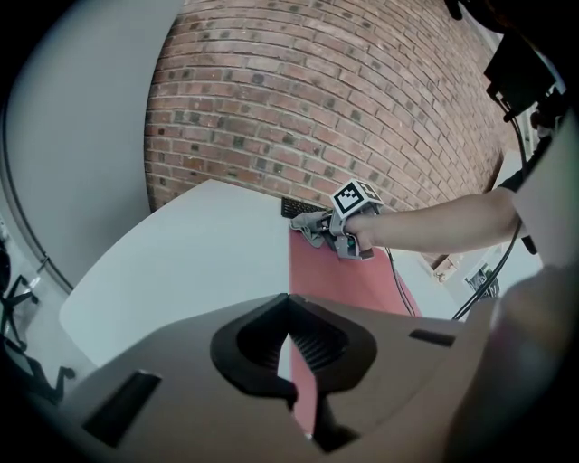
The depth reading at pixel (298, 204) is 495 mm.
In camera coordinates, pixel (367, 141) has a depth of 425 mm.
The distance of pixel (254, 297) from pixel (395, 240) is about 264 mm.
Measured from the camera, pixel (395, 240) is 209 mm away.
